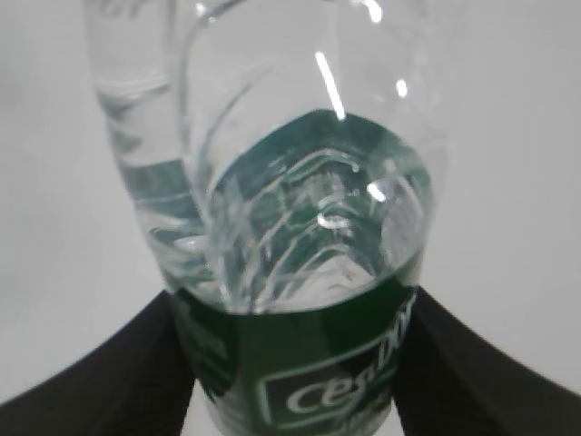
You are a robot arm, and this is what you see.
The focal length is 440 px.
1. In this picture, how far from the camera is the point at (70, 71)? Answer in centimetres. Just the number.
28.0
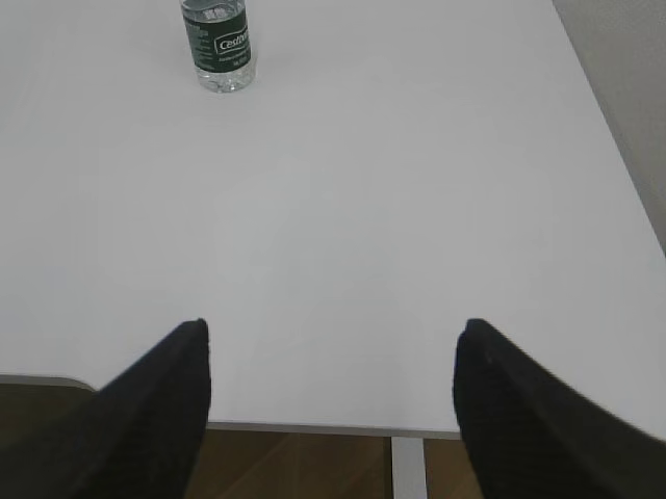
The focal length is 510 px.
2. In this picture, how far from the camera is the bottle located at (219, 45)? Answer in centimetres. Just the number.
49.0
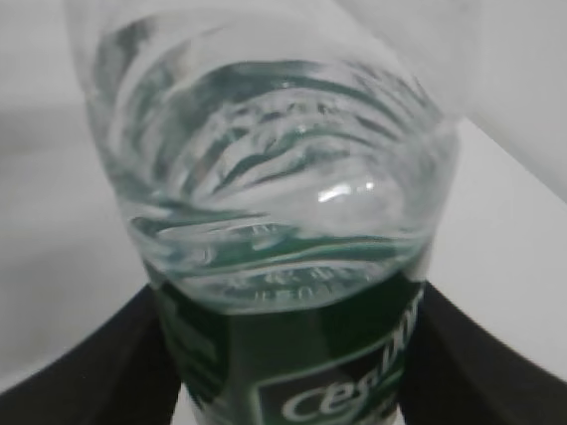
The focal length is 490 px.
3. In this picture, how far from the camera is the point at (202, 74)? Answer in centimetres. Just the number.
31.0
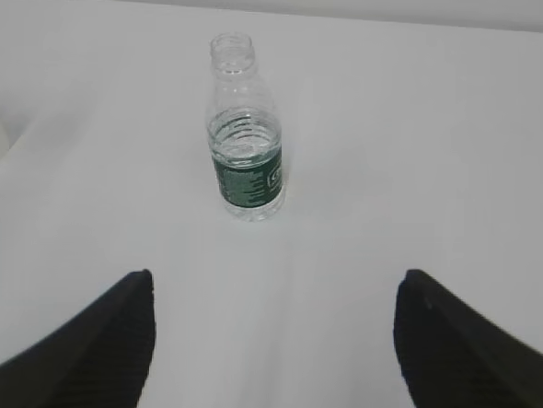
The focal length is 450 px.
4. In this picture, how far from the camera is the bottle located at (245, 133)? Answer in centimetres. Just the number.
34.5
